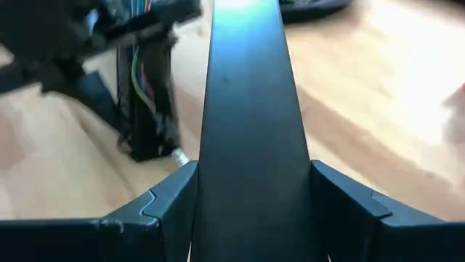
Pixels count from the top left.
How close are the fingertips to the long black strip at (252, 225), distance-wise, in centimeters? 3.1 cm
